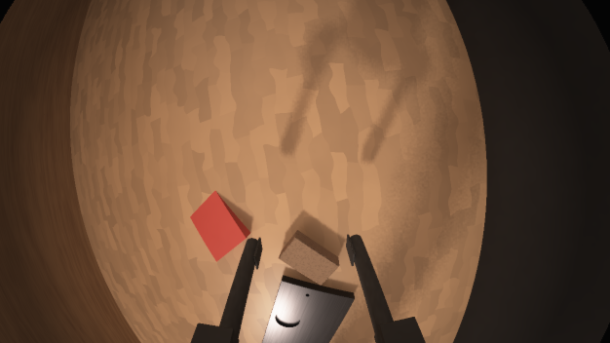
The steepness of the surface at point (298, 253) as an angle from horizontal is 0 deg.
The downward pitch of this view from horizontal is 83 deg.
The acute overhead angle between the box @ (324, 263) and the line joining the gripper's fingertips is 37 deg.
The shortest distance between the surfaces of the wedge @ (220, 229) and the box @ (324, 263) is 0.04m.
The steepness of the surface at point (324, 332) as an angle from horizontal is 0 deg.
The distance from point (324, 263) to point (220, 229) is 0.13m.
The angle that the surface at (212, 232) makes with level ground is 15 deg.
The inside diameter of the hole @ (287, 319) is 0.04m.
